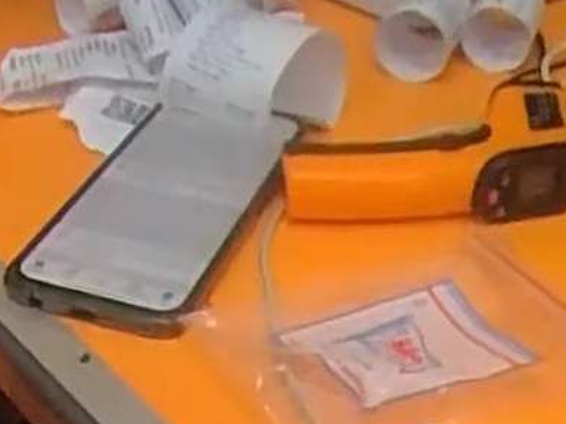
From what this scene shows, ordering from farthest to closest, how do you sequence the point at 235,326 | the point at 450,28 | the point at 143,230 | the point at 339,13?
1. the point at 339,13
2. the point at 450,28
3. the point at 143,230
4. the point at 235,326

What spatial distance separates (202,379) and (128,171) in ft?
0.454

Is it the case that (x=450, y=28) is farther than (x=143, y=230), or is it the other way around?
(x=450, y=28)

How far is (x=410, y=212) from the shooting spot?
494mm

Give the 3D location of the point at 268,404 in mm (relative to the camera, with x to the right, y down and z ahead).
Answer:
(-5, 71, 389)

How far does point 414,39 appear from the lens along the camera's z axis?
2.188 feet

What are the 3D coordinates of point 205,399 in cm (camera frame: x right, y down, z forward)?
(-2.9, 7.1, 40.2)

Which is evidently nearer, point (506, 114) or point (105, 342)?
point (105, 342)

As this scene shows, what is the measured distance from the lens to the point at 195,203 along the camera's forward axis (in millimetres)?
485

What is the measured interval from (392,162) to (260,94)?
8.6 centimetres

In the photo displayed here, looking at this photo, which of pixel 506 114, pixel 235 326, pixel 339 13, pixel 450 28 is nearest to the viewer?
pixel 235 326

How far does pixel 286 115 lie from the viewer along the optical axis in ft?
1.893

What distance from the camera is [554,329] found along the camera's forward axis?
1.398ft

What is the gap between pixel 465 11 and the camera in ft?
2.131

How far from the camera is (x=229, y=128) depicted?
53.0 centimetres

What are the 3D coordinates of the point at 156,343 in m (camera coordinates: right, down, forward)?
(-0.050, 0.052, 0.422)

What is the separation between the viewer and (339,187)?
1.594ft

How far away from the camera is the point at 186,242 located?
45.7 centimetres

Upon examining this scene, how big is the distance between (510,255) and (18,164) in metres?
0.286

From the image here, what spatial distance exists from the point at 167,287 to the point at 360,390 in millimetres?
101

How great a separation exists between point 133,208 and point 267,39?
12.8 centimetres

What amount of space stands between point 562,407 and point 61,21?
1.354 feet

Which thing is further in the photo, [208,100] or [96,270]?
[208,100]
